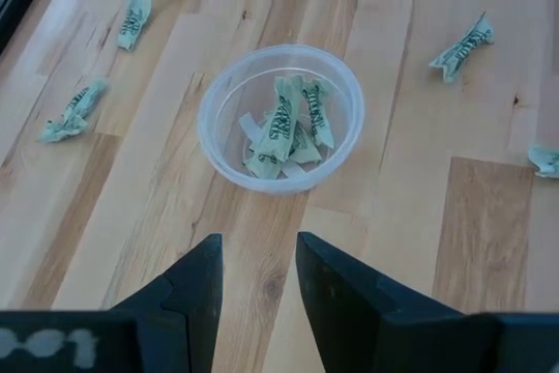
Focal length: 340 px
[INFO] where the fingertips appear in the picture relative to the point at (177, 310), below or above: above
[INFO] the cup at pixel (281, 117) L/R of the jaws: right
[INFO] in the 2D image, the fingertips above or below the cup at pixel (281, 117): below
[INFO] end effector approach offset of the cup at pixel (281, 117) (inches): 5.6
